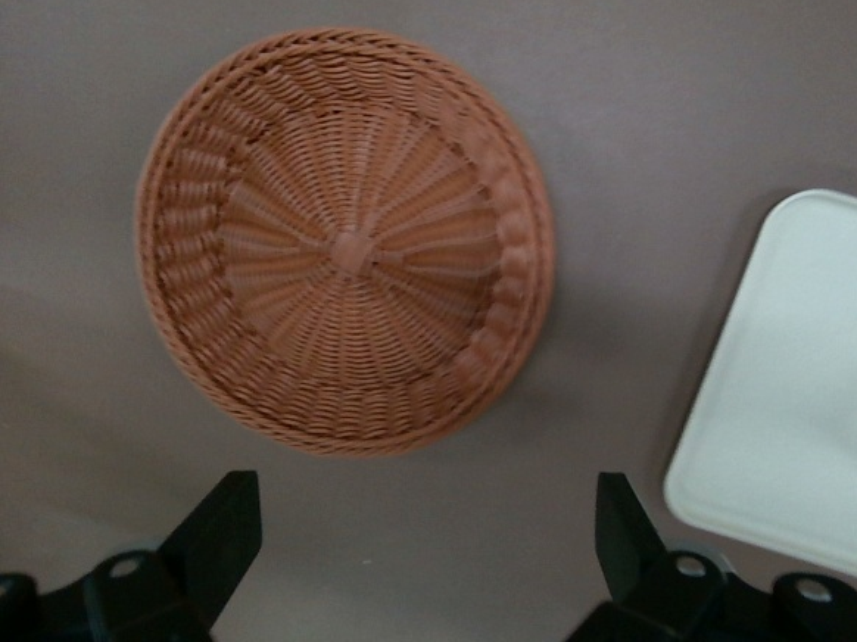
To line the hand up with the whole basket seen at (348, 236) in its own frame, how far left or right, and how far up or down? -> left 8.2 centimeters, up 5.2 centimeters
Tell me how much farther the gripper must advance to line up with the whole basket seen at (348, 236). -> 27.8 centimeters
